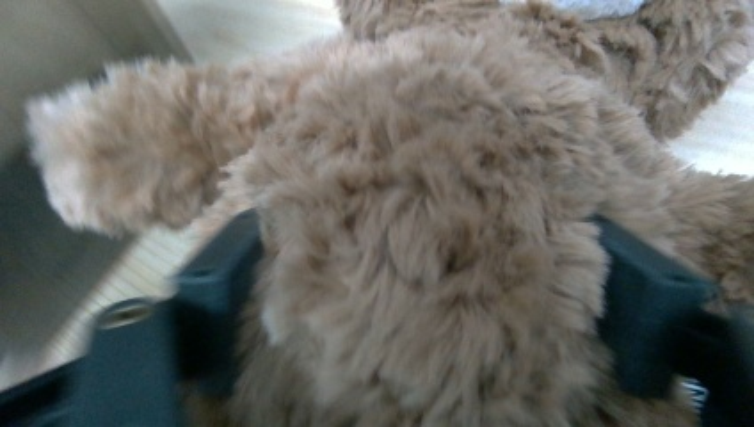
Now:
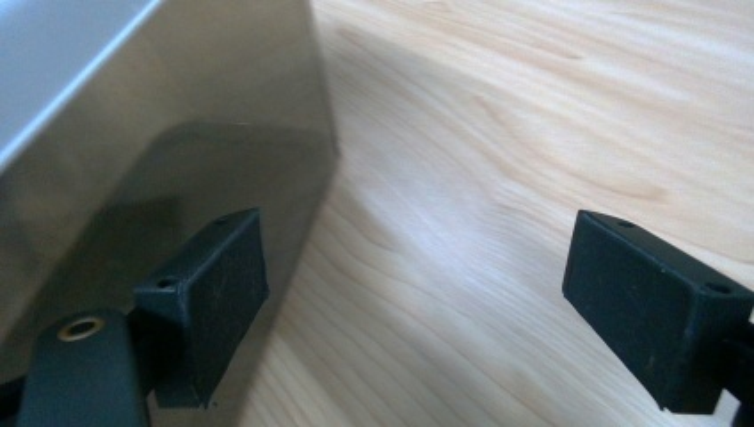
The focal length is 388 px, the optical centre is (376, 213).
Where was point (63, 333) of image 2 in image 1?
on the gripper
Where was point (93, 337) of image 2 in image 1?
on the gripper
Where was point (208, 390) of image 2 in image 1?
on the gripper
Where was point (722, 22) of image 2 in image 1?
out of view
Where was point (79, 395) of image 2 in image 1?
on the gripper
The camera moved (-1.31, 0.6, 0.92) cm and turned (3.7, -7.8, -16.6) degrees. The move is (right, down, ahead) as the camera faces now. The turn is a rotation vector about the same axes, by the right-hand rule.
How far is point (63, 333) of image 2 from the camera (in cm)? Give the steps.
In image 1: it moves with the camera, so can't triangulate
Estimated depth ≈ 6.0 cm
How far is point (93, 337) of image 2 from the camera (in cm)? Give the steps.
In image 1: it moves with the camera, so can't triangulate
Estimated depth ≈ 5.9 cm
